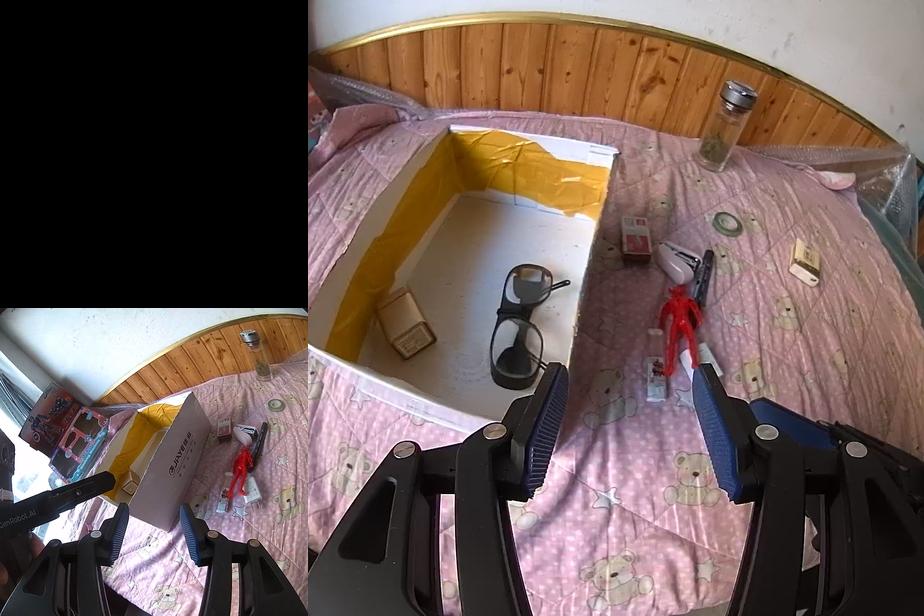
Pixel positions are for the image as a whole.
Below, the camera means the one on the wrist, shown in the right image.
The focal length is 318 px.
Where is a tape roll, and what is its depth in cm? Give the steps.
Location: (726, 224)
Endpoints: (713, 217), (742, 232)
Size in the image = sqrt((742 - 713)^2 + (232 - 217)^2) = 33 px
Physical size: about 5.3 cm
Distance = focal length * physical size / size in the image = 318 * 5.3 / 33 = 51.1 cm
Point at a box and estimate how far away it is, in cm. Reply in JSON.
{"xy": [512, 235], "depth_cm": 39.0}
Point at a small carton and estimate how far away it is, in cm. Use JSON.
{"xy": [405, 326], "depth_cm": 24.5}
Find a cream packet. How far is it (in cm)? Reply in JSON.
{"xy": [807, 261], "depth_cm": 45.9}
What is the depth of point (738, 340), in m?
0.372
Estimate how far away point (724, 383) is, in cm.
33.6
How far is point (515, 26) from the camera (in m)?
0.426
